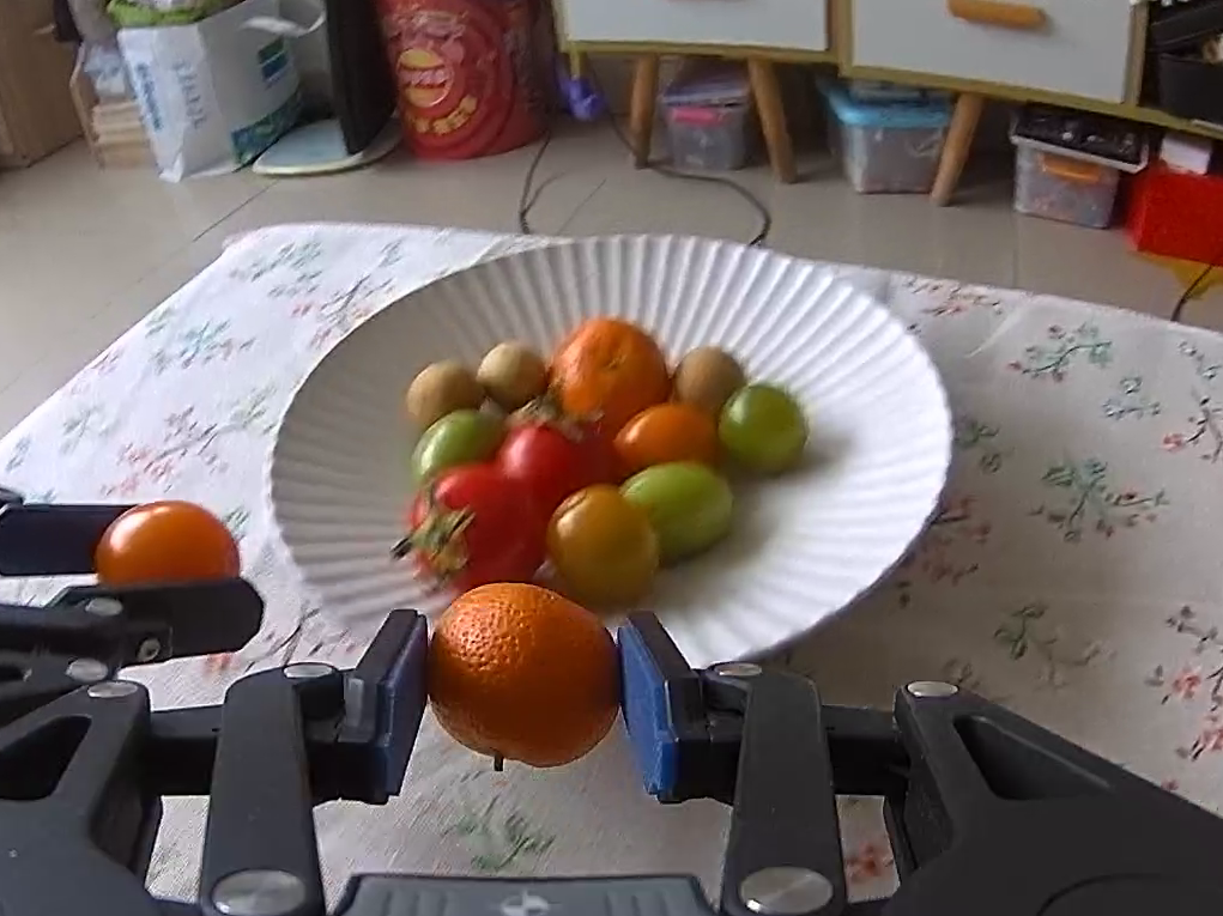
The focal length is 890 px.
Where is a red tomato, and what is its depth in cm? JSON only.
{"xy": [478, 528], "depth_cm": 22.1}
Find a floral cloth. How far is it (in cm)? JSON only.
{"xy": [1210, 554], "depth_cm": 23.2}
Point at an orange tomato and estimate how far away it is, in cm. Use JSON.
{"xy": [171, 539], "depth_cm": 19.7}
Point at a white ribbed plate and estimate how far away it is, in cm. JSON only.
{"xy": [817, 533], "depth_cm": 23.5}
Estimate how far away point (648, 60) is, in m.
1.159
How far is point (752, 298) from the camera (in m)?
0.321
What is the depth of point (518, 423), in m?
0.264
